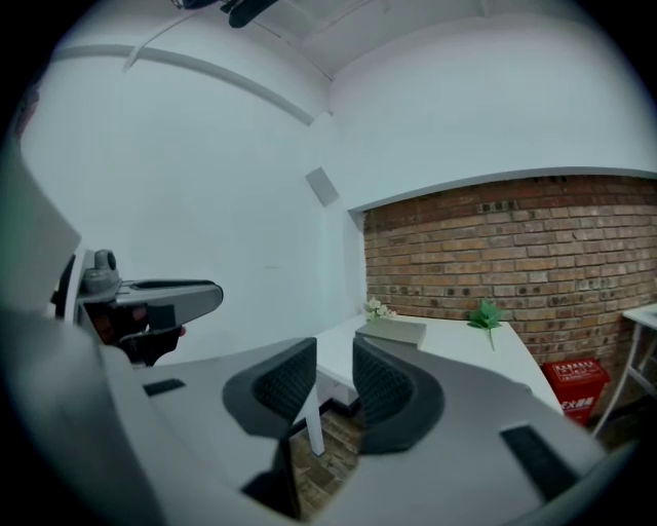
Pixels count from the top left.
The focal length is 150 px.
Where in the image do you see any box, and how far from the camera (in centimetres)? (Use "unknown" if it's out of view.)
(395, 329), 55.7 centimeters
Which is nearer to the camera, would you say: the surface at (274, 178) or the surface at (375, 327)?
It's the surface at (375, 327).
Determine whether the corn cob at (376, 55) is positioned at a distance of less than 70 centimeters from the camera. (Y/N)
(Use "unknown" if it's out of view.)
unknown
Give me the range from the camera to the table at (452, 348). (Use "unknown" if it's out of view.)
Depth: 42.2 centimeters.
